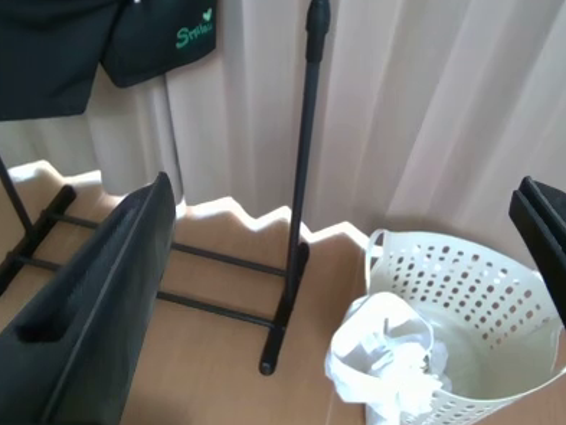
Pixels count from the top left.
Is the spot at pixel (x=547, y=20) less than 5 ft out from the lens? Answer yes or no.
Yes.
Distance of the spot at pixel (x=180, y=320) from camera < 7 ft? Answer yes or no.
Yes.
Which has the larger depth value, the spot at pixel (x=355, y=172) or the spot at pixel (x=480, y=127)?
Checking the spot at pixel (x=355, y=172) against the spot at pixel (x=480, y=127), the farther from the camera turns out to be the spot at pixel (x=355, y=172).
